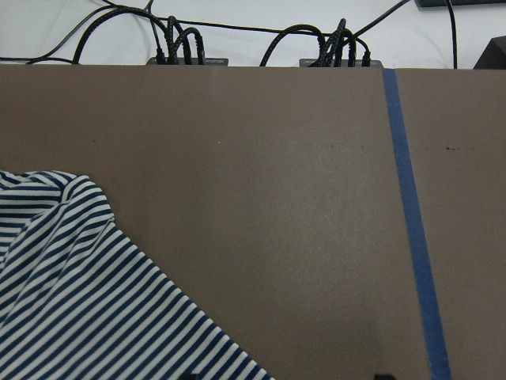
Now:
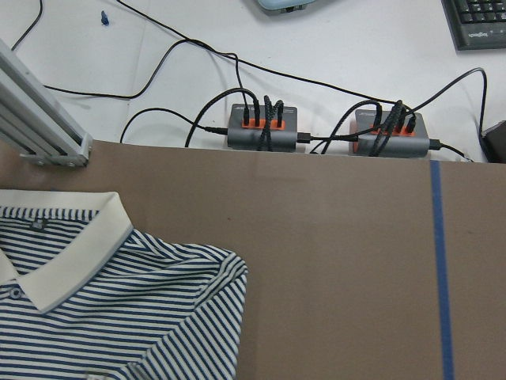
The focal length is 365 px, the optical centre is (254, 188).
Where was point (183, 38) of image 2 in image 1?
[107, 4]
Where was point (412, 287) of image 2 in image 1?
[362, 222]
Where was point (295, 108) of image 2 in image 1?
[226, 59]
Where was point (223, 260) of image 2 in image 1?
[66, 185]
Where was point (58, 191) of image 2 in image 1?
out of view
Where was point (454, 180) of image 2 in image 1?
[416, 89]
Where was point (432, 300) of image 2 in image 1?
[396, 240]
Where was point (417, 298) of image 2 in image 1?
[370, 237]
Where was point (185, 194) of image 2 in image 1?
[39, 113]
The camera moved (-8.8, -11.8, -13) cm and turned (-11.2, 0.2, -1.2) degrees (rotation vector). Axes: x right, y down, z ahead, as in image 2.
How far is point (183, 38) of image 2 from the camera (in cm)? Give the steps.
Same point in image 1: (107, 4)
Lens distortion: small
With the camera's turn undone = (107, 4) rotated by (11.2, -0.2, 1.2) degrees = (91, -101)
Shift in y = -101 - 38 = -139 px
Pixels from centre = -101 - 188 = -289 px
Depth = (focal length · move down - pixels from centre · move ahead) / shift = (365 · (-11.8) - (-289) · (-13)) / (-139) = (-4307 - 3757) / (-139) = -8064 / (-139) = 58.0 cm
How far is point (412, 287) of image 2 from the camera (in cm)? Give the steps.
Same point in image 1: (362, 222)
Lens distortion: small
With the camera's turn undone = (362, 222) rotated by (11.2, -0.2, 1.2) degrees = (361, 153)
Shift in y = 153 - 287 = -134 px
Pixels from centre = 153 - 188 = -35 px
Depth = (focal length · move down - pixels from centre · move ahead) / shift = (365 · (-11.8) - (-35) · (-13)) / (-134) = (-4307 - 455) / (-134) = -4762 / (-134) = 35.5 cm
